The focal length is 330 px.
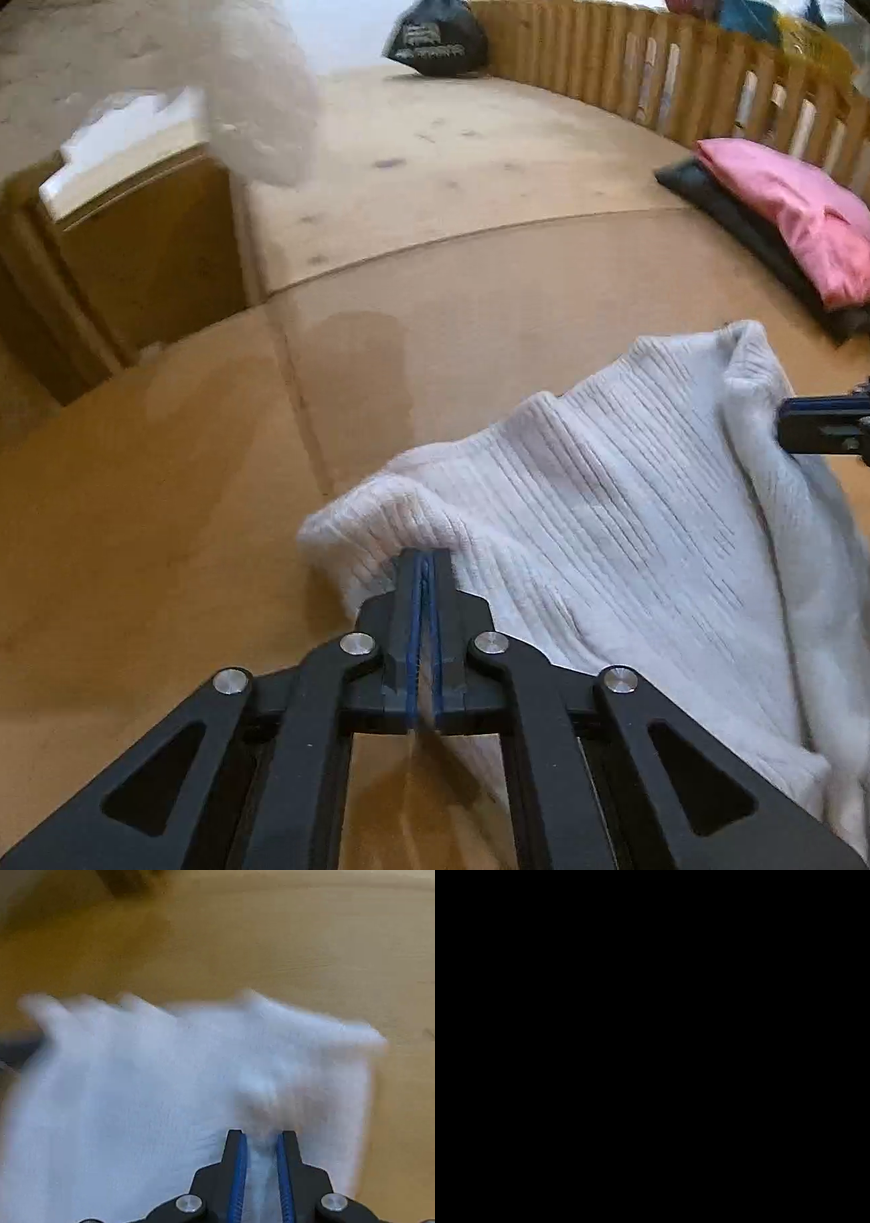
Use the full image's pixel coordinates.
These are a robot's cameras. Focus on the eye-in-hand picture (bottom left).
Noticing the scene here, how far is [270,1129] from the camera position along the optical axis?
126 millimetres

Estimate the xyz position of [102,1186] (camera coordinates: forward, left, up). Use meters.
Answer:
(0.135, 0.055, -0.064)

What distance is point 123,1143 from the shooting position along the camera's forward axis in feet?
0.464

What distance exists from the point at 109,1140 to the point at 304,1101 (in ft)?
0.299

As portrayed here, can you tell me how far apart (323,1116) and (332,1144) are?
0.012 meters

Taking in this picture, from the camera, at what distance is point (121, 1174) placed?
0.442ft

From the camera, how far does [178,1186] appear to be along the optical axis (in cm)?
12.4

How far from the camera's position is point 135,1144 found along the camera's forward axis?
0.139 m

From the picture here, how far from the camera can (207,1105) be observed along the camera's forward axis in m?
0.137

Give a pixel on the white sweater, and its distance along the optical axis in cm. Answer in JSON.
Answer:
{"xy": [152, 1103], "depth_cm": 14.6}

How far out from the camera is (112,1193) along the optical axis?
0.132 metres

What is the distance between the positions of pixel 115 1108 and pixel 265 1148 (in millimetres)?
74

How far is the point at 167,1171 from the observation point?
129 mm

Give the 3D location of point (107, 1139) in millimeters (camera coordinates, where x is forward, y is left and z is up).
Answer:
(145, 53, -43)
